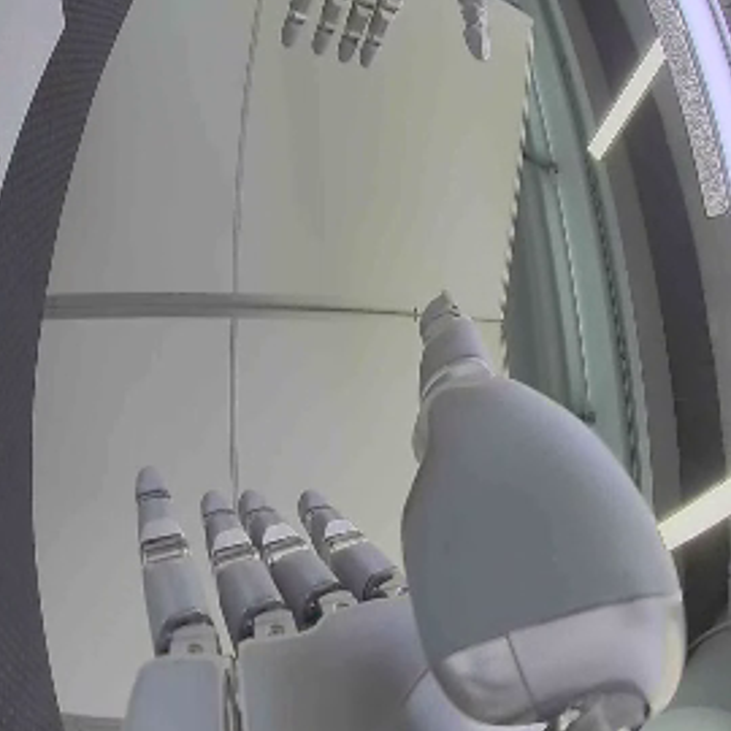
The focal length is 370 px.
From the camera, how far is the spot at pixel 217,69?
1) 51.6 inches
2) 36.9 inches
2

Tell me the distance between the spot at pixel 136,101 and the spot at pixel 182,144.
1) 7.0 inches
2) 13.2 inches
1

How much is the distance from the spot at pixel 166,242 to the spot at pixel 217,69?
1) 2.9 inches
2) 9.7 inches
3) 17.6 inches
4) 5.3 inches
3

